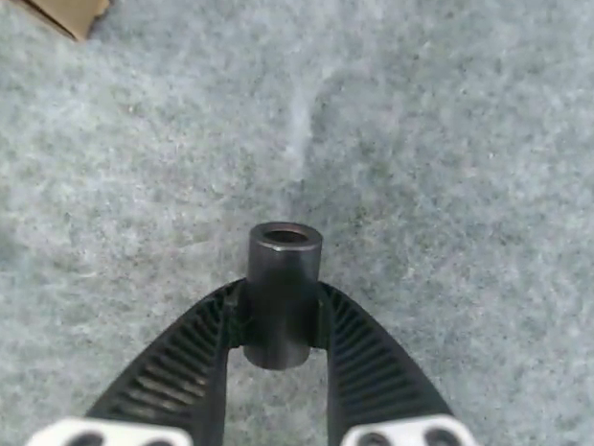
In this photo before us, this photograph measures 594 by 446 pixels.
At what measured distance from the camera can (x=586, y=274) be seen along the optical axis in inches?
5.87

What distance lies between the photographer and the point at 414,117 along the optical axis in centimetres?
14.2

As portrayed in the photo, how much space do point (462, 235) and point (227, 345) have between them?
86 millimetres

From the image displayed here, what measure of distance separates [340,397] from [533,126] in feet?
0.369

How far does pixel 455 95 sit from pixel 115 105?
109 millimetres

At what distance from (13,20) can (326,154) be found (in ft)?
0.345

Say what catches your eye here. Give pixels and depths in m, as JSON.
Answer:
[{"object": "upright dark sleeve", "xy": [283, 282], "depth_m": 0.112}]

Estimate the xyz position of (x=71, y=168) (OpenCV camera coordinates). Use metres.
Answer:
(-0.071, -0.017, 0.137)

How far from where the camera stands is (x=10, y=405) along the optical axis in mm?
140

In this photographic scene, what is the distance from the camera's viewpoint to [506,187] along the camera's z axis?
14.5cm

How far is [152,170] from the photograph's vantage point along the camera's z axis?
0.453 feet

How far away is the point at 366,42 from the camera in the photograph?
13.9 centimetres

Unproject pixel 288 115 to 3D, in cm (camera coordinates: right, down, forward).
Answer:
(-0.3, -3.5, 13.9)

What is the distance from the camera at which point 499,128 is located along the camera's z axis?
0.144 meters

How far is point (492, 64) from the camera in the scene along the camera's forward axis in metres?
0.142
